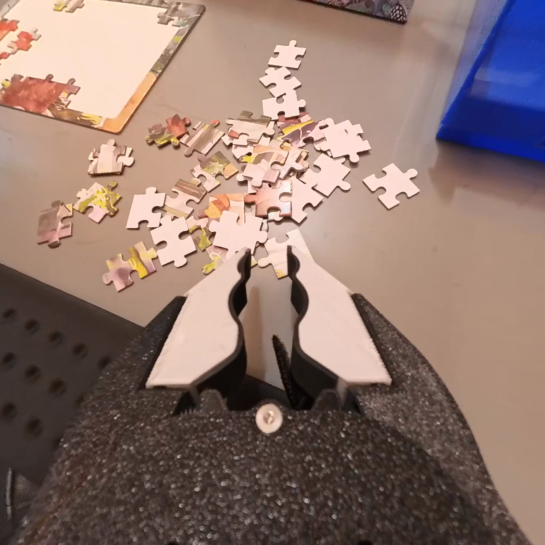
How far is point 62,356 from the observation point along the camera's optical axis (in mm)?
151

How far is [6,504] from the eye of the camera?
0.162 m

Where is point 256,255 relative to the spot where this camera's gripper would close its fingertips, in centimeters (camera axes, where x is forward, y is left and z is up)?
(3.2, 1.2, -0.1)

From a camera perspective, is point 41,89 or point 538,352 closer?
point 538,352

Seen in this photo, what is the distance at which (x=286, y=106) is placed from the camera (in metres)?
0.226

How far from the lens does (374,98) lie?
0.731 ft

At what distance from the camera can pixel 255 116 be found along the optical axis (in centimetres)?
22.8

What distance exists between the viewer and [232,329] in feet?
0.257

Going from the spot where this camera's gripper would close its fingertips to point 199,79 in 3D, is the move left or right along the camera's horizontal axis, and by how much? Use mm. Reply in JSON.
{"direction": "left", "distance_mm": 80}

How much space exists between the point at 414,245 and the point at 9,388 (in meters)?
0.294

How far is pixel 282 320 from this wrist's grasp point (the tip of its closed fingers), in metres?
0.052

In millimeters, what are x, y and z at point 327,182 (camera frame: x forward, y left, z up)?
(198, -48, 78)

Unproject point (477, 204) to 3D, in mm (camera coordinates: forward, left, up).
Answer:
(181, -162, 54)

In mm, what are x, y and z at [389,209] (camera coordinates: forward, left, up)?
(186, -95, 51)

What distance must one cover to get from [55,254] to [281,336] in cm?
20.7

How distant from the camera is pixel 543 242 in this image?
0.168 meters

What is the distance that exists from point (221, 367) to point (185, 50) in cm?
36.2

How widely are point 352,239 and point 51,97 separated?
36.6 cm

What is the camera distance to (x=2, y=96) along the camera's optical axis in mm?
267

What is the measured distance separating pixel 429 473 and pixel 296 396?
0.363ft

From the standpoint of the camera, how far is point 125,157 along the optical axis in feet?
0.736

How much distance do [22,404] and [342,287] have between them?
20.6cm

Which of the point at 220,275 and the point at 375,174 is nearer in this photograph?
the point at 220,275

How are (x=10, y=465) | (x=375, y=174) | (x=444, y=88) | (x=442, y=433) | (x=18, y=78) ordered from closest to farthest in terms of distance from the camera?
1. (x=442, y=433)
2. (x=10, y=465)
3. (x=375, y=174)
4. (x=444, y=88)
5. (x=18, y=78)

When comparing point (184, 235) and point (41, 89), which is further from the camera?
point (41, 89)

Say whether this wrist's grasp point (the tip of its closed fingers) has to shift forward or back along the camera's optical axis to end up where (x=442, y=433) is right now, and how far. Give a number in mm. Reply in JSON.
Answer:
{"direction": "back", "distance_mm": 100}

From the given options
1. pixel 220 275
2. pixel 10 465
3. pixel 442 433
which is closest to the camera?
pixel 442 433
